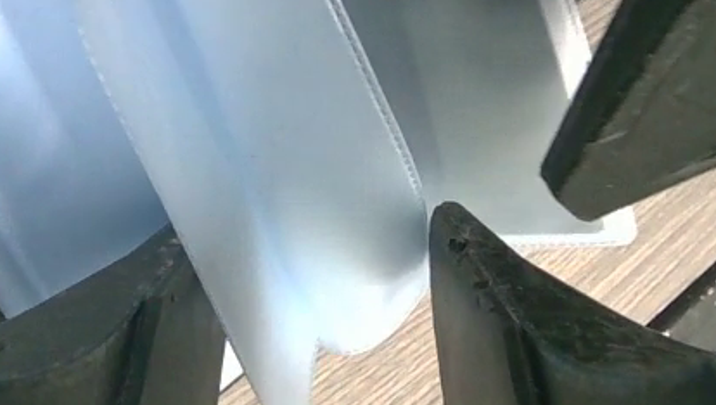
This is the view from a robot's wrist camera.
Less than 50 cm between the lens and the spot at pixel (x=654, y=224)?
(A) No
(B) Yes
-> B
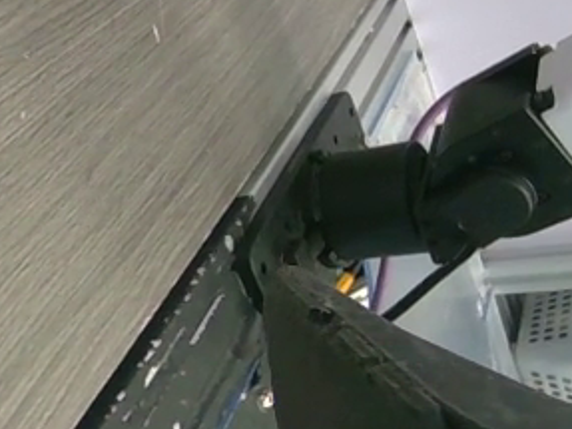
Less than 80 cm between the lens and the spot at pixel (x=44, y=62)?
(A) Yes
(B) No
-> A
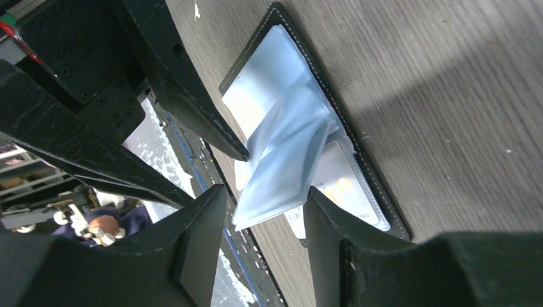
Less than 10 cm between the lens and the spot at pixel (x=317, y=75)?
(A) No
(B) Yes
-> A
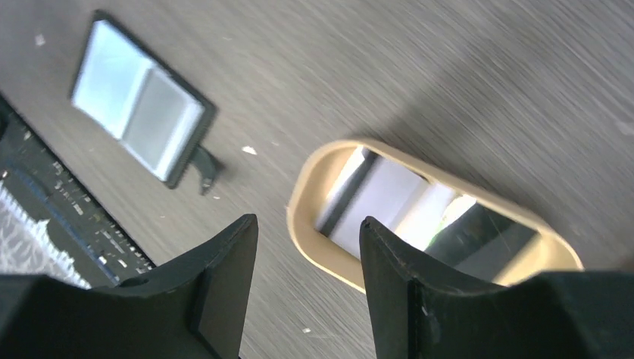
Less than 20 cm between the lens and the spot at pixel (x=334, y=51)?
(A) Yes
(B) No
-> B
